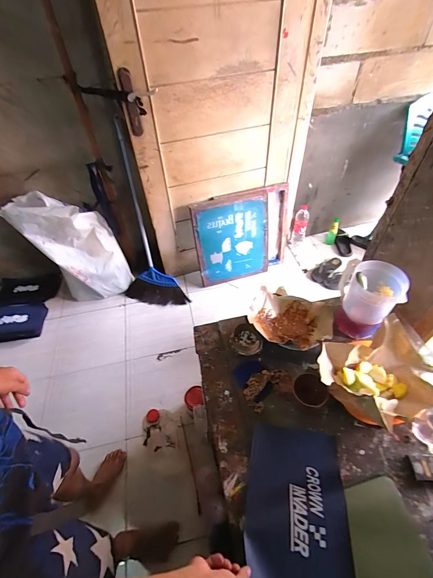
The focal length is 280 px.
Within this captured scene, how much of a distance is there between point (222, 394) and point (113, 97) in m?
1.320

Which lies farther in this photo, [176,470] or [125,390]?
[125,390]

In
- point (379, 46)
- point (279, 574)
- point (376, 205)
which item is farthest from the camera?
point (376, 205)

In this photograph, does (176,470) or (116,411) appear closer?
(176,470)

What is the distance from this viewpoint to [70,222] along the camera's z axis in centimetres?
157.0

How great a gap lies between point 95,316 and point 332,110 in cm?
195.5

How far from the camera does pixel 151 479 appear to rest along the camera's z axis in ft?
3.997

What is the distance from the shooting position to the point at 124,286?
1.976 meters

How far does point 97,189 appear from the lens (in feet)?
5.493

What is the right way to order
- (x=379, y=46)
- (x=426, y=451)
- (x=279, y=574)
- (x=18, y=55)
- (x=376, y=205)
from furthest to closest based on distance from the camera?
1. (x=376, y=205)
2. (x=379, y=46)
3. (x=18, y=55)
4. (x=426, y=451)
5. (x=279, y=574)

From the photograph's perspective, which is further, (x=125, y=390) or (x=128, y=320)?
(x=128, y=320)

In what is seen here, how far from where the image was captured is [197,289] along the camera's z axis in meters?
2.028

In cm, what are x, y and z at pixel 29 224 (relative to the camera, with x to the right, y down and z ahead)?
(-104.0, -35.7, 157.1)

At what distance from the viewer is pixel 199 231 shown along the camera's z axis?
5.751 feet

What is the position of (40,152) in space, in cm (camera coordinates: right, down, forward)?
(-97.8, -75.7, 157.4)

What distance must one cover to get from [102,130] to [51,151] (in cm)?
30.4

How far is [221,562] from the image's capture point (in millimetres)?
486

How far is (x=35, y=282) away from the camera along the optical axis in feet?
7.010

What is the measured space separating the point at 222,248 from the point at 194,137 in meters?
0.672

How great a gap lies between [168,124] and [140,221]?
59.8cm

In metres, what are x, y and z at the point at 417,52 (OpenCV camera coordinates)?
(1.095, -1.285, 1.536)

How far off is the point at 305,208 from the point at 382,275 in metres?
1.402

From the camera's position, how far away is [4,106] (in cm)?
140.5
